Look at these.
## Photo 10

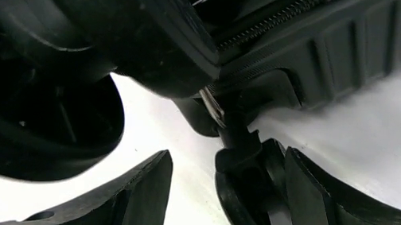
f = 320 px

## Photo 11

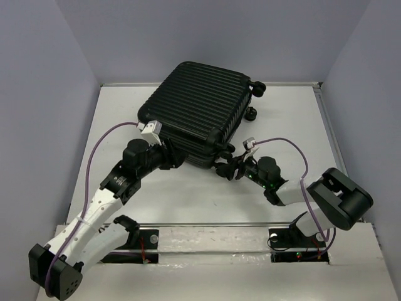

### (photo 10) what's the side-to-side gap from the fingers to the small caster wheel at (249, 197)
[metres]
right: 0.011 m

